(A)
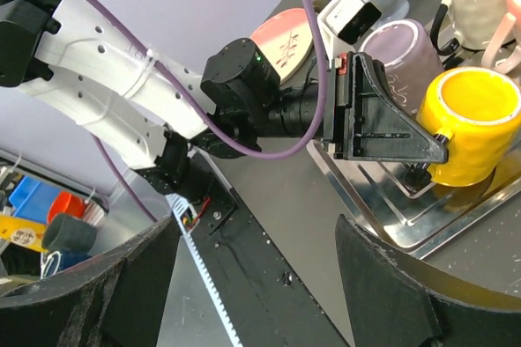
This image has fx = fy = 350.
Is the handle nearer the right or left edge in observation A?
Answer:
right
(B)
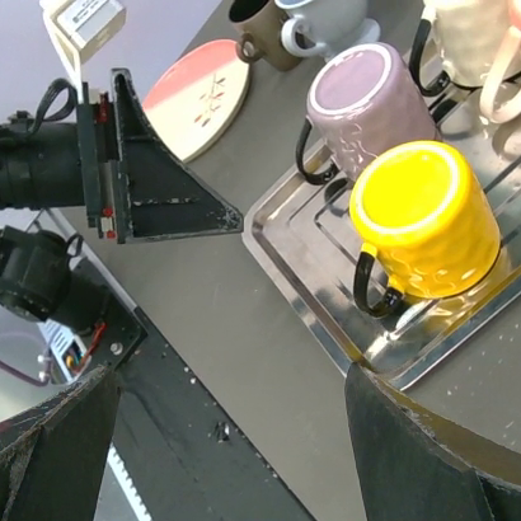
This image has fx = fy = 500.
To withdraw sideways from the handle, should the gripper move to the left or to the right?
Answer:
left
